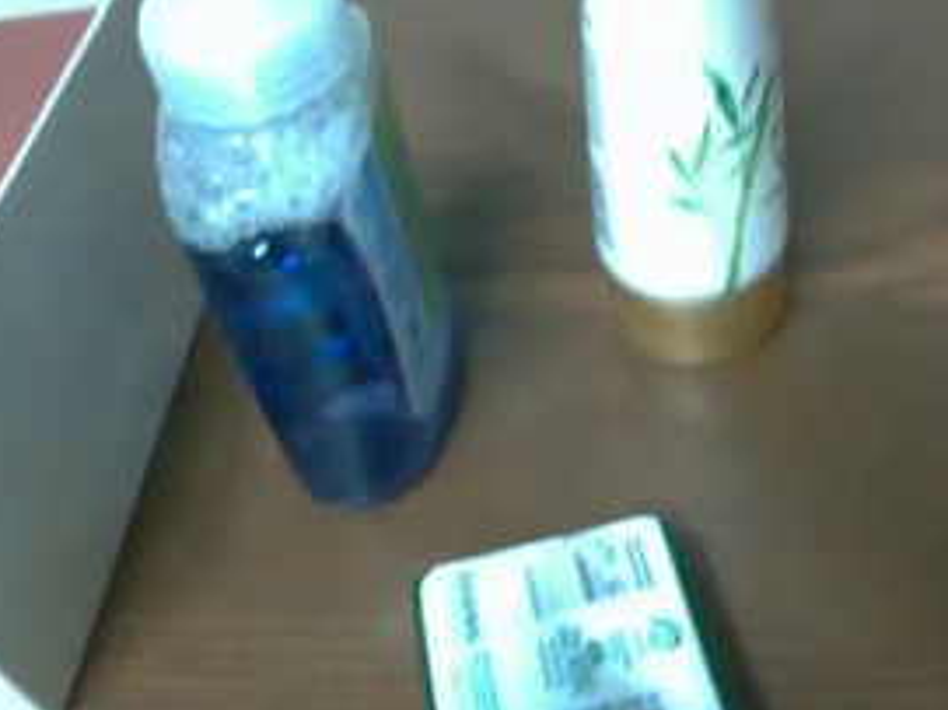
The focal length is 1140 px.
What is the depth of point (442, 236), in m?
0.35
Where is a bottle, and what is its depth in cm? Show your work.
Pixel: (288, 187)
Endpoints: (157, 143), (382, 76)
Size in the image = √((382 − 157)² + (143 − 76)²) = 235 px
True size ≈ 4.8 cm
Depth = focal length × true size / size in the image = 1140 × 4.8 / 235 = 23.3 cm
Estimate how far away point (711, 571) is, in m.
0.26
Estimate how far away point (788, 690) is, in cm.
23.5
